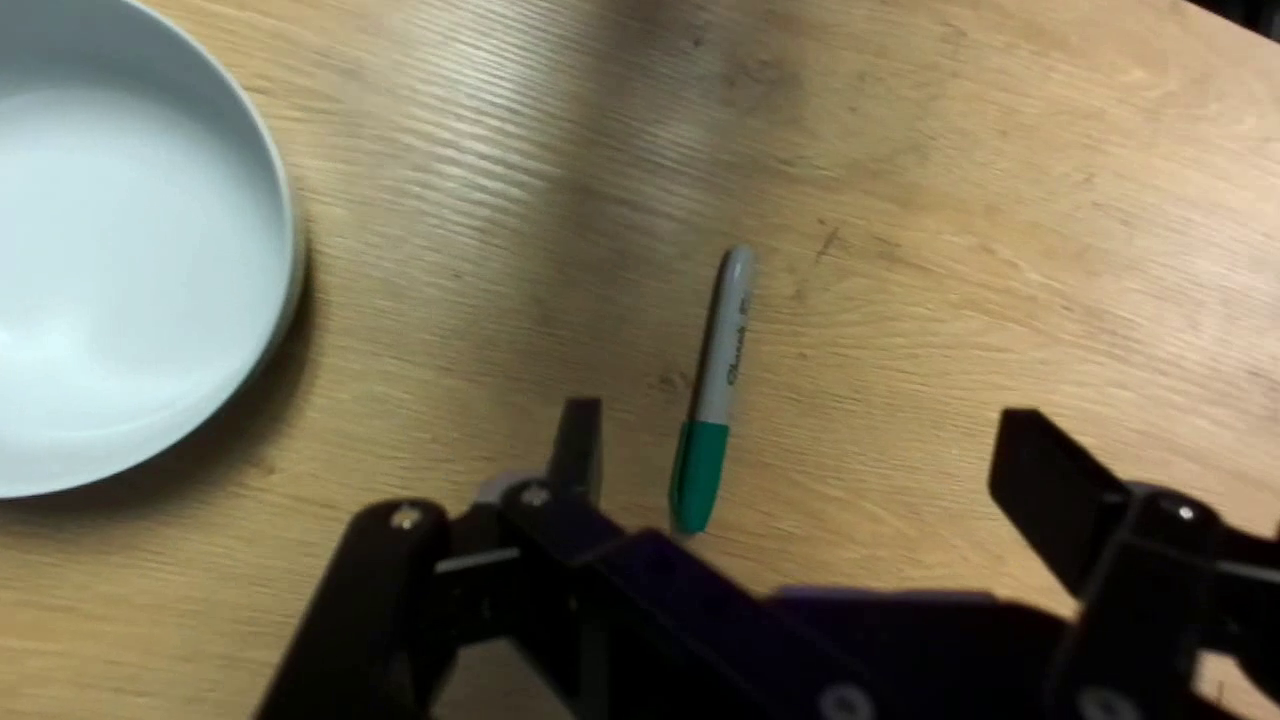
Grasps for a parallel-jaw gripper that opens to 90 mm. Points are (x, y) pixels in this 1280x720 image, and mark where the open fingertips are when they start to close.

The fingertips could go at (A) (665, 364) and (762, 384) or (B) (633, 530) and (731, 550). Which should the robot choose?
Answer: A

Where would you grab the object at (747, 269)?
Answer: [[674, 377], [747, 392]]

